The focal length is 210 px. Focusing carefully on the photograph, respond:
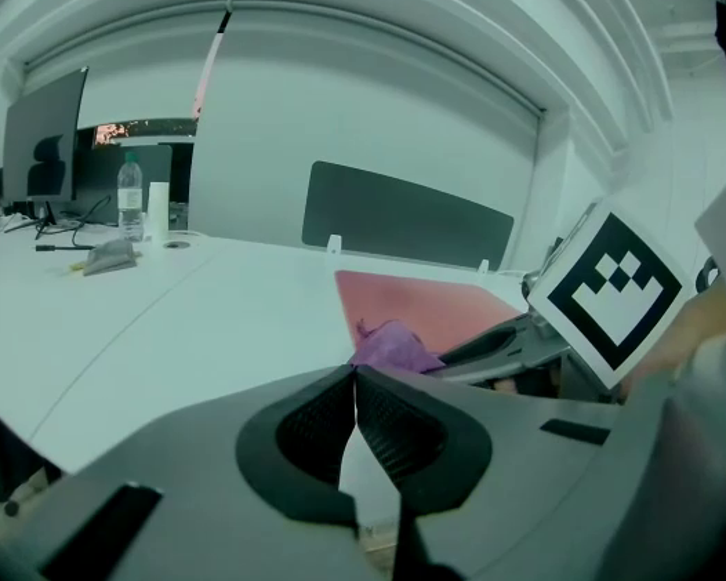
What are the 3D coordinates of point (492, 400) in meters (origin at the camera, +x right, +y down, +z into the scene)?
(0.052, 0.046, 0.074)

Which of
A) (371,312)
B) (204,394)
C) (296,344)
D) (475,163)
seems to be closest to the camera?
(204,394)

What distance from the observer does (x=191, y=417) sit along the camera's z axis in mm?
55

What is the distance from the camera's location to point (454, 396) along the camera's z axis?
0.264 feet

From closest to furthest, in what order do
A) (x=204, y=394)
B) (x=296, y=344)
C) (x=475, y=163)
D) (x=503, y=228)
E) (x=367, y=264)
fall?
(x=204, y=394), (x=296, y=344), (x=367, y=264), (x=503, y=228), (x=475, y=163)

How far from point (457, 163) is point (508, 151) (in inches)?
15.23

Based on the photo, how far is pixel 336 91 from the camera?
0.590 metres

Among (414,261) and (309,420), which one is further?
(414,261)

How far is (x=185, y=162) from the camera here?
1.959 feet

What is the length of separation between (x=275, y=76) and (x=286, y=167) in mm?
382

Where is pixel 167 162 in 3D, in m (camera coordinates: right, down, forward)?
(-0.510, -0.321, 0.349)

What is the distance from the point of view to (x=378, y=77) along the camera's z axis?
59.6cm

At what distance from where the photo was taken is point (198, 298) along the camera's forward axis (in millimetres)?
241

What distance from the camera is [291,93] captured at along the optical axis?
55.5cm

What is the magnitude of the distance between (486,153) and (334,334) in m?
1.153

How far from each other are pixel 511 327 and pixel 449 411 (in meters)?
0.118

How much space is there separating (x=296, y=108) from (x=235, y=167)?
0.329 meters

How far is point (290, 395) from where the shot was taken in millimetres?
79

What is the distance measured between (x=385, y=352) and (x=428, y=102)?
1.040m

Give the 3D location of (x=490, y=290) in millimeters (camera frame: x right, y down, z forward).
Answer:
(382, 7, 577)

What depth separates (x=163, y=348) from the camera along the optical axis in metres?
0.152

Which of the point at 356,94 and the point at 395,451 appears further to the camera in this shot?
the point at 356,94

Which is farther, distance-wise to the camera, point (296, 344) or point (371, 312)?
point (371, 312)
